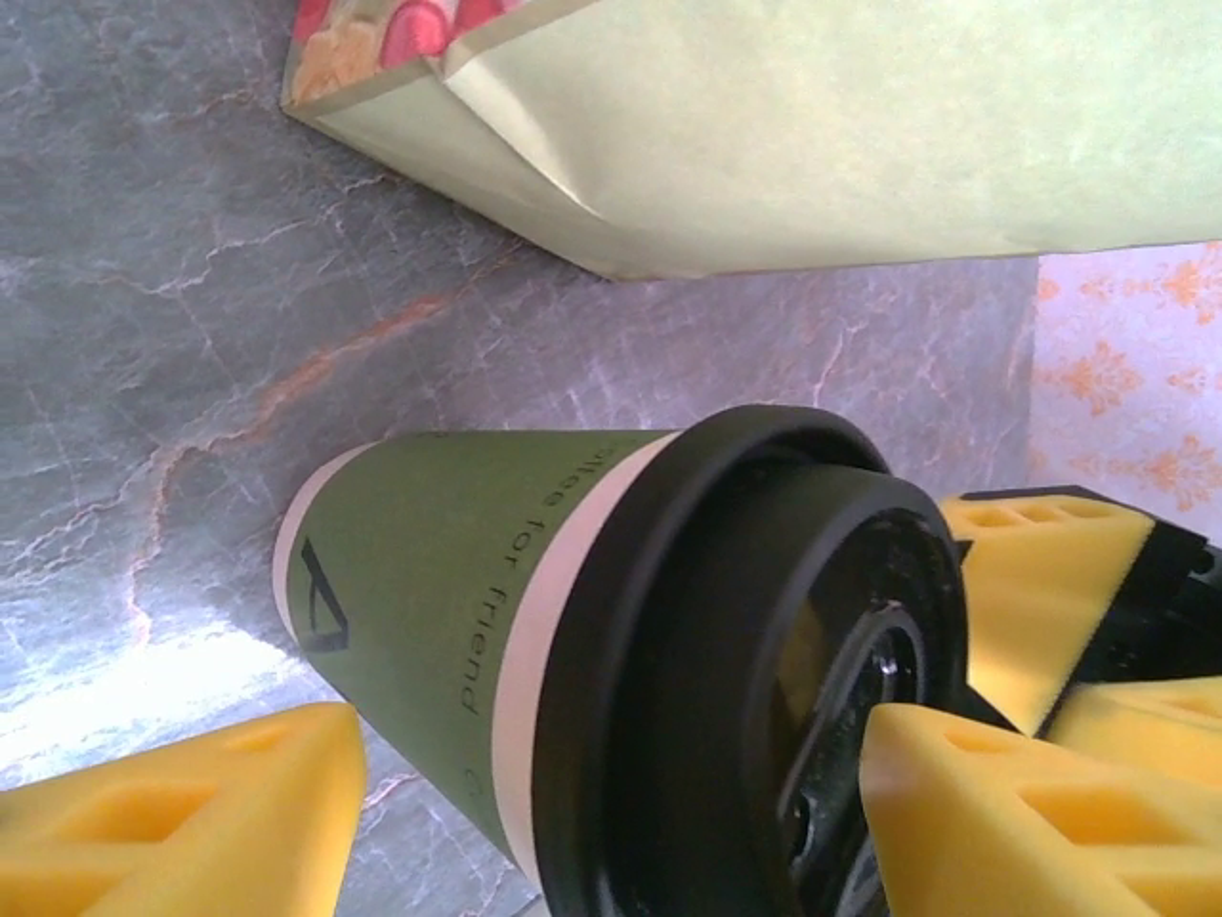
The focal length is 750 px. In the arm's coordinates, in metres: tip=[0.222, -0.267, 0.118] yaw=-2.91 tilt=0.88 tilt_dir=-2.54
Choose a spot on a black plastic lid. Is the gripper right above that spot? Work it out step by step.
Black plastic lid: at (770, 591)
Where the gripper would land: (611, 738)
Error right in the image ≈ 0.008 m
Error up in the image ≈ 0.021 m
Image right, in the arm's axes = (cos(yaw), sin(yaw)) = (cos(-2.91), sin(-2.91)) = (-0.973, -0.230)
Image up, in the arm's axes = (-sin(yaw), cos(yaw)) = (0.230, -0.973)
Move = error right · image right + error up · image up = 0.008 · (-0.973, -0.230) + 0.021 · (0.230, -0.973) = (-0.003, -0.022) m
New position = tip + move = (0.222, -0.267) + (-0.003, -0.022) = (0.219, -0.289) m
Length of the move = √((-0.003)² + (-0.022)²) = 0.022 m
Lined up (within 0.02 m)? 0.022 ≥ 0.02, so no
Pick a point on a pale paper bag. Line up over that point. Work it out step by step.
Pale paper bag: at (652, 138)
Where the gripper would land: (611, 738)
Error right in the image ≈ 0.040 m
Error up in the image ≈ 0.081 m
Image right, in the arm's axes = (cos(yaw), sin(yaw)) = (cos(-2.91), sin(-2.91)) = (-0.973, -0.230)
Image up, in the arm's axes = (-sin(yaw), cos(yaw)) = (0.230, -0.973)
Move = error right · image right + error up · image up = 0.040 · (-0.973, -0.230) + 0.081 · (0.230, -0.973) = (-0.020, -0.088) m
New position = tip + move = (0.222, -0.267) + (-0.020, -0.088) = (0.202, -0.355) m
Length of the move = √((-0.020)² + (-0.088)²) = 0.090 m
Lined up to begin with (within 0.02 m)? 0.090 ≥ 0.02, so no
